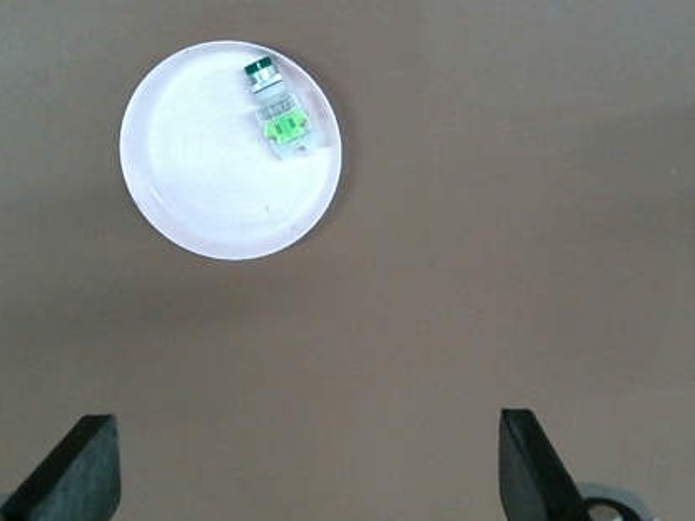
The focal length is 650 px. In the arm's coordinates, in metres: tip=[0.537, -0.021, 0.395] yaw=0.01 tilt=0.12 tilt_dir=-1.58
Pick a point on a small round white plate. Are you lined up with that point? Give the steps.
Small round white plate: pixel (191, 191)
Where the gripper would land: (343, 159)
Error right in the picture ≈ -0.132 m
Error up in the picture ≈ -0.027 m
Picture right, in the arm's axes = (cos(yaw), sin(yaw)) = (cos(0.01), sin(0.01)) = (1.000, 0.010)
Picture up, in the arm's axes = (-sin(yaw), cos(yaw)) = (-0.010, 1.000)
Move = error right · picture right + error up · picture up = -0.132 · (1.000, 0.010) + (-0.027) · (-0.010, 1.000) = (-0.132, -0.028) m
Goal = tip + move = (0.537, -0.021) + (-0.132, -0.028) = (0.405, -0.049) m
Distance to move = √((-0.132)² + (-0.028)²) = 0.135 m
Lined up (within 0.02 m)? 0.135 ≥ 0.02, so no
